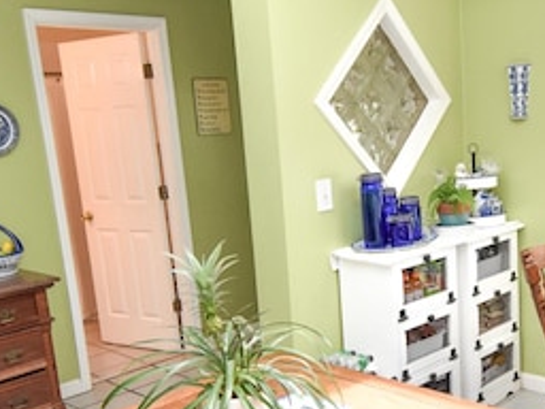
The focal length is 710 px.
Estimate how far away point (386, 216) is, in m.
3.12
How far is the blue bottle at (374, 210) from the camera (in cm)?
311.9
